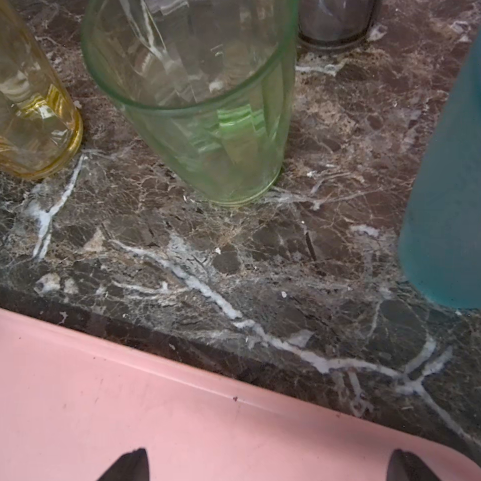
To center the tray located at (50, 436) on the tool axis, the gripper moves 114 millimetres to the left and 65 millimetres down.
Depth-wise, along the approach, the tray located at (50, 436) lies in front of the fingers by 66 millimetres.
